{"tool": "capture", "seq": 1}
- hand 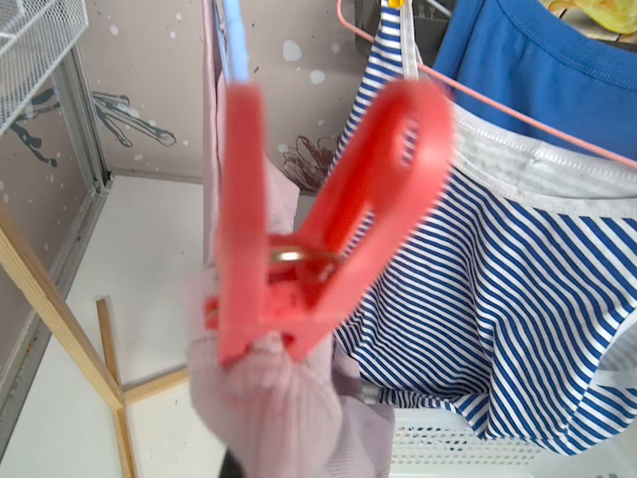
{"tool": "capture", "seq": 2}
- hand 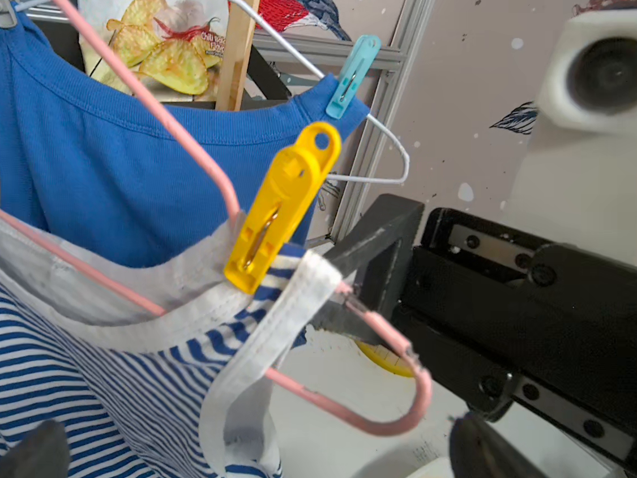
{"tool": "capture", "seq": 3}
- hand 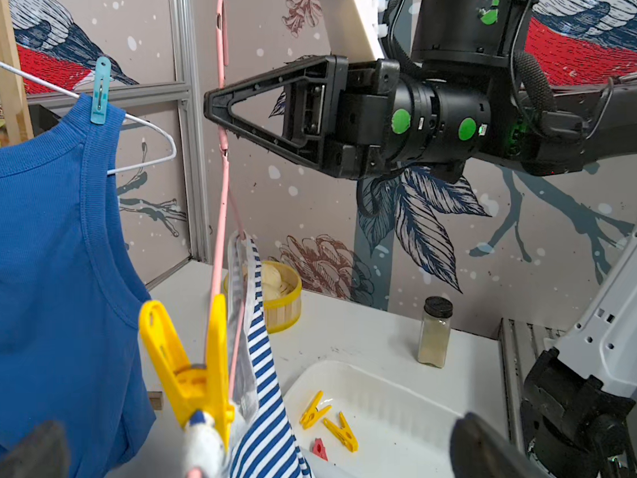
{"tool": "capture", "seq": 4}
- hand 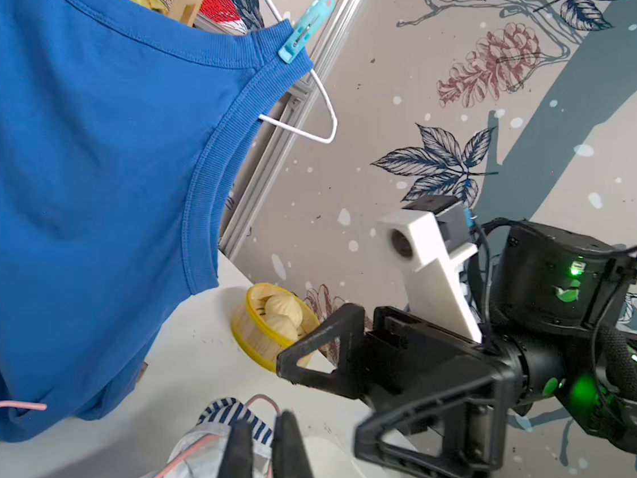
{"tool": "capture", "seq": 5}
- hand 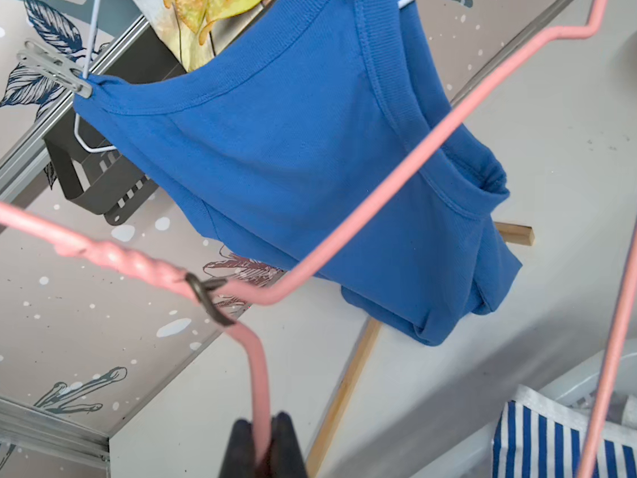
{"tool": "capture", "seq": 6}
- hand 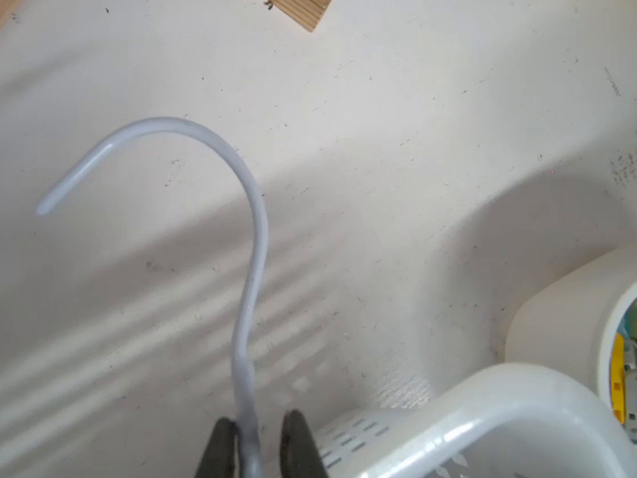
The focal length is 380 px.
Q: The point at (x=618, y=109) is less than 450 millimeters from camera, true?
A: yes
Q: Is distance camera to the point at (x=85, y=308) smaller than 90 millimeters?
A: no
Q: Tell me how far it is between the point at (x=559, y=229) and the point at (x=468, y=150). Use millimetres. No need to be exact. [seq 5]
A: 278 millimeters
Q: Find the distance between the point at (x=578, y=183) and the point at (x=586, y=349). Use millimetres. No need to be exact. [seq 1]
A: 125 millimeters
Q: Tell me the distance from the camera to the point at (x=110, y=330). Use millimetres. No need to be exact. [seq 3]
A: 361 millimeters
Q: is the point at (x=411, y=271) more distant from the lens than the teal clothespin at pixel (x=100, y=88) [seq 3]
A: yes
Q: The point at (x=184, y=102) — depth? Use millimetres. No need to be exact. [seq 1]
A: 622 millimeters
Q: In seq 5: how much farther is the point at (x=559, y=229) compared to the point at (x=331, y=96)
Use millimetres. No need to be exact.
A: 252 millimeters
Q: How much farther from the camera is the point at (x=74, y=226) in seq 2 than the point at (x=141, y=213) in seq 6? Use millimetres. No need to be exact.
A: 100 millimeters
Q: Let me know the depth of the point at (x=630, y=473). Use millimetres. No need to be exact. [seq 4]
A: 689 millimeters
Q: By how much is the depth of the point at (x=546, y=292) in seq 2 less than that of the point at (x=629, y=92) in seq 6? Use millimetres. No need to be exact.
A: 139 millimeters
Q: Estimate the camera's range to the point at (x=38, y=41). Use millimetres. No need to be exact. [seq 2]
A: 237 millimeters
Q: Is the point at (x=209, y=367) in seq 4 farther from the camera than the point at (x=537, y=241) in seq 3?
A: no
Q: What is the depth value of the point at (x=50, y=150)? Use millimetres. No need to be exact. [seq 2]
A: 254 millimeters
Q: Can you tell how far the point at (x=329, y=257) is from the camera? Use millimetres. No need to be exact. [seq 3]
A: 929 millimeters
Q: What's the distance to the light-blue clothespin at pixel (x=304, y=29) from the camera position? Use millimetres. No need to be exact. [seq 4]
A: 291 millimeters
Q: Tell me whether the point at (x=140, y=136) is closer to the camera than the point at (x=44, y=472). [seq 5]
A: yes
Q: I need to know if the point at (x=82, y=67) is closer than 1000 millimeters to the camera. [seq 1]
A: yes
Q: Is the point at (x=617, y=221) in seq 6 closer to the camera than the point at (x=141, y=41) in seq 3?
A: yes
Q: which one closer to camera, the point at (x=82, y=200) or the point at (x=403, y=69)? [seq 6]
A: the point at (x=82, y=200)
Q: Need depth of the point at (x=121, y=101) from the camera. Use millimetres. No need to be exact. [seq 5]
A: 291 millimeters
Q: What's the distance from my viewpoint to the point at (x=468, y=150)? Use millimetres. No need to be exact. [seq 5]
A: 293 millimeters
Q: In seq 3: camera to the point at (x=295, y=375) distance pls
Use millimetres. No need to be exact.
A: 656 millimeters
